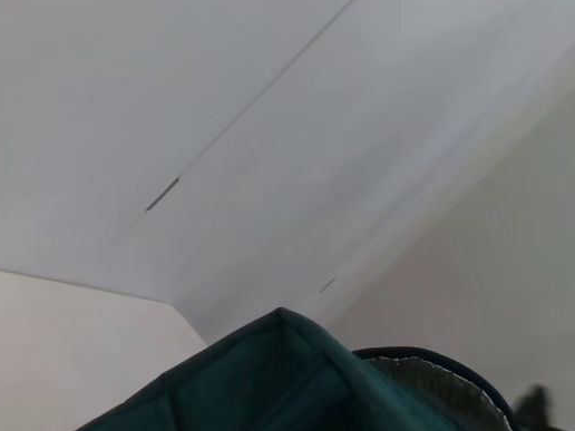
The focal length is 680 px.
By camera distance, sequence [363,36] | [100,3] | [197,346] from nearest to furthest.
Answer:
[100,3]
[363,36]
[197,346]

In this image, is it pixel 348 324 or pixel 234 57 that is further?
pixel 348 324

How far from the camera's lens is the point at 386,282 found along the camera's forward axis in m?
1.767

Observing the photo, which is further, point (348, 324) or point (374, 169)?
point (348, 324)

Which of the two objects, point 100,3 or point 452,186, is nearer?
point 100,3

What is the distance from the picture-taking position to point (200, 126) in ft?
2.006

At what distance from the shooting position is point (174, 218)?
0.709 m

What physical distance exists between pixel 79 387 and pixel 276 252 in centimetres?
52.3

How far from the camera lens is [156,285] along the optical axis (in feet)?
2.633

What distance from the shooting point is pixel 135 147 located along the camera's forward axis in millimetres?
567

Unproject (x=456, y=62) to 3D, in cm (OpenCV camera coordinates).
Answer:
(22.8, -20.7, 93.8)

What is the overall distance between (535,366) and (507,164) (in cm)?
50.5

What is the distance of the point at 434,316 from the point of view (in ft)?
5.690

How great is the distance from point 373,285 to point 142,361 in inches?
46.23

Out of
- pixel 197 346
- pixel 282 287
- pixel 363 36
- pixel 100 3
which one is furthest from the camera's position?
pixel 282 287

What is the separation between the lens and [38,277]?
2.002 ft

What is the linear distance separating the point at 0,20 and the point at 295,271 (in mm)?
821

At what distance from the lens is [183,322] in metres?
0.858

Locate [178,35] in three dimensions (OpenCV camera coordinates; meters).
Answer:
(-0.080, -0.133, 0.503)

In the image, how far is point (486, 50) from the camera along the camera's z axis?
989 mm

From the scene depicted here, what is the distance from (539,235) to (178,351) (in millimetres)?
1212

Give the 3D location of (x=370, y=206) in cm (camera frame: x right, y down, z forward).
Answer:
(14.4, -1.5, 118.3)

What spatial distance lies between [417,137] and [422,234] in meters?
0.721
